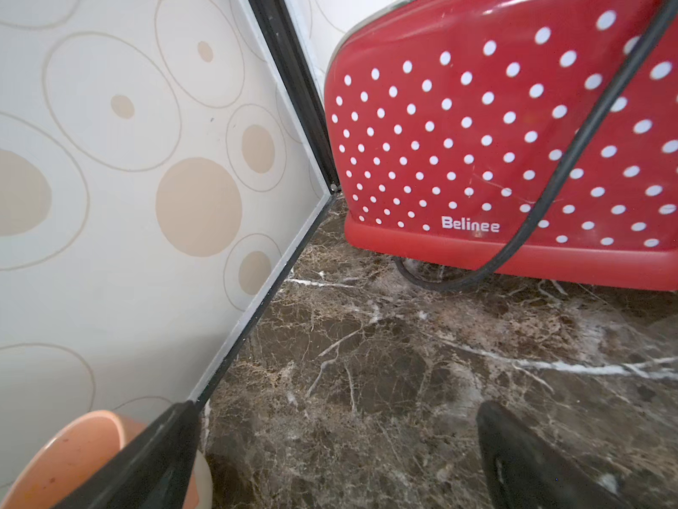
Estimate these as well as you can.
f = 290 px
[INFO] fingertips to the round orange mug: 19.1 centimeters
